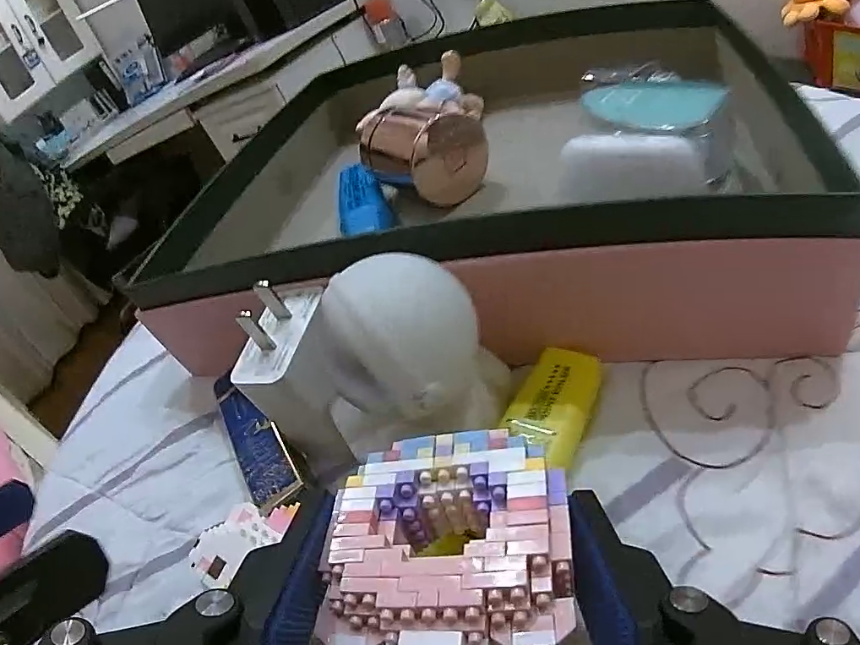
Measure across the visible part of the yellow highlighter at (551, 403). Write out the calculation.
Real size ≈ 2.4 cm
Opposite edges: (516, 389), (591, 420)
Apparent size = √((591 - 516)² + (420 - 389)²) = 81 px
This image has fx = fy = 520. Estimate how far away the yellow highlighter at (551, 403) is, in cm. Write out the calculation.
Distance = focal length · real size / apparent size = 520 · 2.4 / 81 = 15.4 cm
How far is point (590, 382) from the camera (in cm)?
15.2
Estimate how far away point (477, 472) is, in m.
0.11
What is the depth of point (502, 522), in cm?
9.6
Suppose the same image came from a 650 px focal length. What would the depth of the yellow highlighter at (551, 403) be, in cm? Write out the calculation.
Distance = focal length · real size / apparent size = 650 · 2.4 / 81 = 19.3 cm
